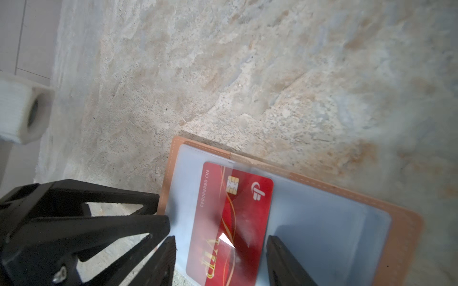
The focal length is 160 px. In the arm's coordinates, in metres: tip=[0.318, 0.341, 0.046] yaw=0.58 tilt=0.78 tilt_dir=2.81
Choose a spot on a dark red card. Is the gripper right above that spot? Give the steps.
Dark red card: pixel (230, 217)
Where the gripper would land: (235, 234)
Gap right in the picture ≈ -0.004 m
Gap up in the picture ≈ 0.010 m
Picture right, in the arm's axes = (cos(yaw), sin(yaw)) = (cos(0.58), sin(0.58)) = (0.836, 0.548)
Picture up, in the arm's axes = (-sin(yaw), cos(yaw)) = (-0.548, 0.836)
Move = gap right × picture right + gap up × picture up = -0.004 × (0.836, 0.548) + 0.010 × (-0.548, 0.836) = (-0.009, 0.006) m
Goal = tip + move = (0.318, 0.341) + (-0.009, 0.006) = (0.309, 0.347) m
Distance to move = √((-0.009)² + 0.006²) = 0.011 m
Lined up (within 0.02 m)? 0.011 < 0.02, so yes
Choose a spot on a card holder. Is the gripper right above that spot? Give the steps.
Card holder: pixel (401, 235)
Where the gripper would land: (235, 234)
Gap right in the picture ≈ 0.085 m
Gap up in the picture ≈ 0.011 m
Picture right, in the arm's axes = (cos(yaw), sin(yaw)) = (cos(0.58), sin(0.58)) = (0.836, 0.548)
Picture up, in the arm's axes = (-sin(yaw), cos(yaw)) = (-0.548, 0.836)
Move = gap right × picture right + gap up × picture up = 0.085 × (0.836, 0.548) + 0.011 × (-0.548, 0.836) = (0.065, 0.056) m
Goal = tip + move = (0.318, 0.341) + (0.065, 0.056) = (0.383, 0.397) m
Distance to move = √(0.065² + 0.056²) = 0.086 m
Lined up (within 0.02 m)? 0.086 ≥ 0.02, so no
